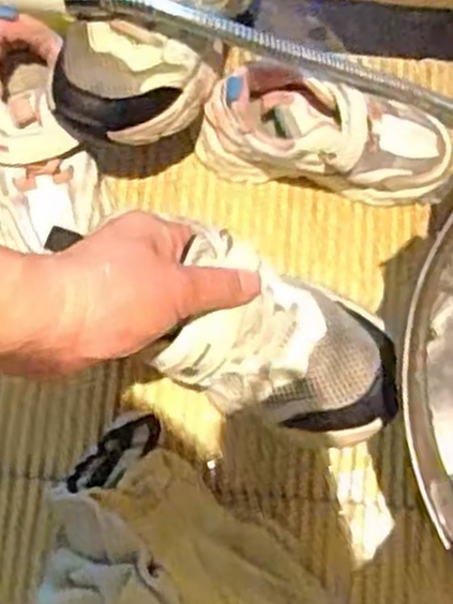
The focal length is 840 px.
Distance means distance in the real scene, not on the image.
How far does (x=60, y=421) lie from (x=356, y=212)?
0.798 feet

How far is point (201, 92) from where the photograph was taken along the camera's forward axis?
53.1 centimetres

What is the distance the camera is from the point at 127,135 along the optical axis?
0.499 meters

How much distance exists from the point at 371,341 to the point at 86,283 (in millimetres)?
168

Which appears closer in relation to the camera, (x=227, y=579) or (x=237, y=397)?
(x=237, y=397)

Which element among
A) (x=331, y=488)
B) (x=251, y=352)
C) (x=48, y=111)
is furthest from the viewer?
(x=331, y=488)

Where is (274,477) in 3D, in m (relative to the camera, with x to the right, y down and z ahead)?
(0.031, 0.112, 0.542)

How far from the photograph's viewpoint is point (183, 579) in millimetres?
507

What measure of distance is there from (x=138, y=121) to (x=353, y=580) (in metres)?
0.313

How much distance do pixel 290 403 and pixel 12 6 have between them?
30.5cm

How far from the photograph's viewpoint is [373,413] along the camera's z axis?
44.2 cm

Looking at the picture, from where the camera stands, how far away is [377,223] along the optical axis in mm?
578

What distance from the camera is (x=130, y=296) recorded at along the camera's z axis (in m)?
0.355

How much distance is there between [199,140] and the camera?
0.577 meters

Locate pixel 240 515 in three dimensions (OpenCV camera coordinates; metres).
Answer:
(0.009, 0.132, 0.528)

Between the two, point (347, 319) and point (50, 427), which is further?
point (50, 427)

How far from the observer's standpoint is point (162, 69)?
0.497 meters

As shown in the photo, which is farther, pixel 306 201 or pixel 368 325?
pixel 306 201

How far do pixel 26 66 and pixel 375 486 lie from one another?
1.206ft

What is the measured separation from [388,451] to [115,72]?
11.73 inches

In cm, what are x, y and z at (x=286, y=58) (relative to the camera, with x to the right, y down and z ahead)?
(3.7, -14.9, 50.6)

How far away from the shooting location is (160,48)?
1.642ft

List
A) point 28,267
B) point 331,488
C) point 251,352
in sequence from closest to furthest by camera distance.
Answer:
point 28,267 → point 251,352 → point 331,488
